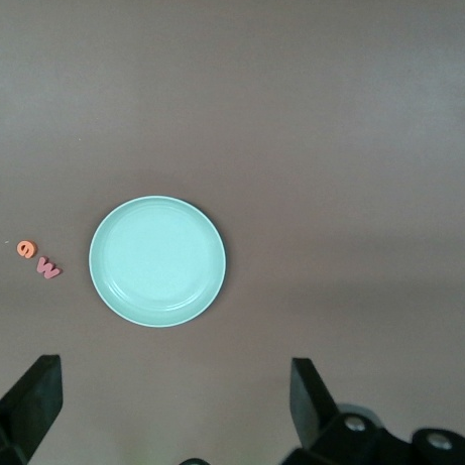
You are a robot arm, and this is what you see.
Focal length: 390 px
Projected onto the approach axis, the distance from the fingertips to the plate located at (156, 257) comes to 421 millimetres.
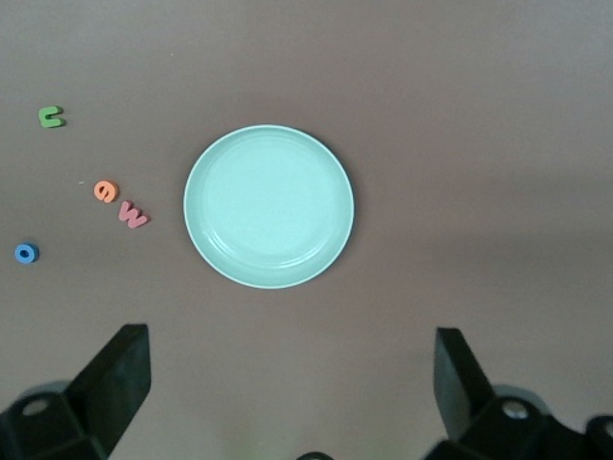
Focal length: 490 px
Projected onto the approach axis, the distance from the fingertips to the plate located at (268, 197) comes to 420 millimetres.
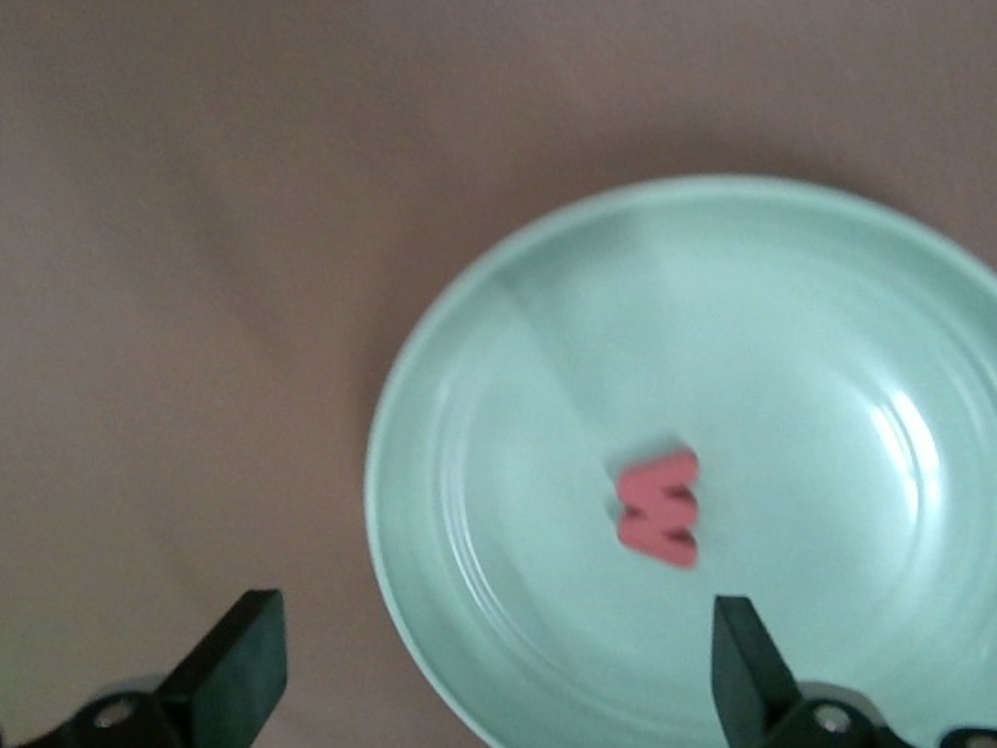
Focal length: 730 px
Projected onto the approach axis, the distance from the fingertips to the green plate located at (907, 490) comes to 41 millimetres.
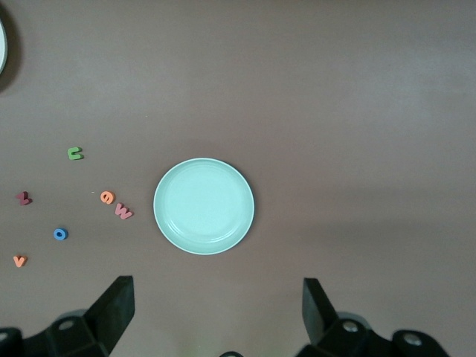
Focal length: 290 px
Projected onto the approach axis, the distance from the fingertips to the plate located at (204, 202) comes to 421 millimetres.
